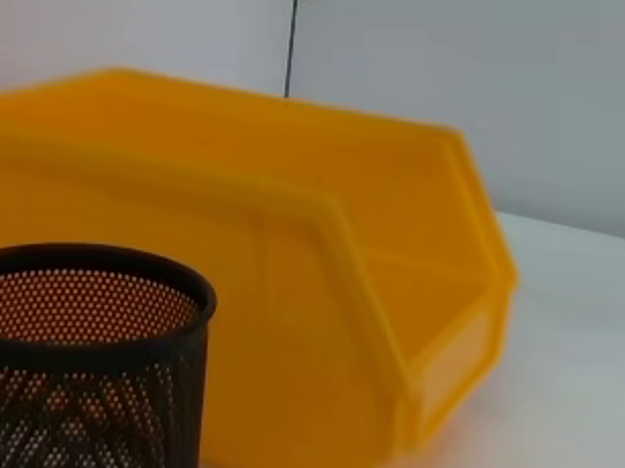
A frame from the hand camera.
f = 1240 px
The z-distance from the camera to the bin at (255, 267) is 433 mm.
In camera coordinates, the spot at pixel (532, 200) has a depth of 862 mm.
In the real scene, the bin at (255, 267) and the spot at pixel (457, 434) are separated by 141 mm, point to point.
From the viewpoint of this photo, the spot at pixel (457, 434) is 525 mm away.
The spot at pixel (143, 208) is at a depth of 446 mm.
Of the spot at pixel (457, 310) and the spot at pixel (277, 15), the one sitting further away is the spot at pixel (277, 15).
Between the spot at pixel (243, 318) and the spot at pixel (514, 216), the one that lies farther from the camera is the spot at pixel (514, 216).
